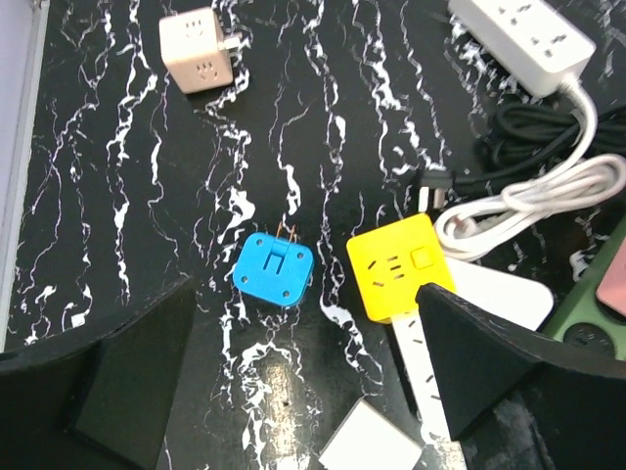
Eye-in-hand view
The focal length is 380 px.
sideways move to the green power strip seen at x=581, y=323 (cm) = right by 20.3
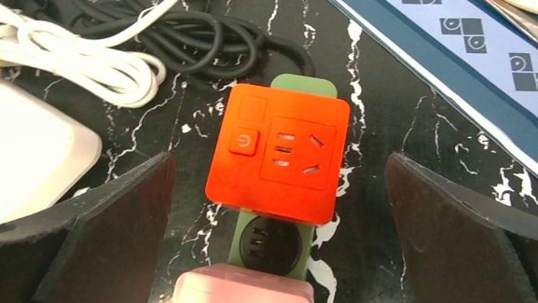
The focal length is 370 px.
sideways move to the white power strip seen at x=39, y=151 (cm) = left by 15.1
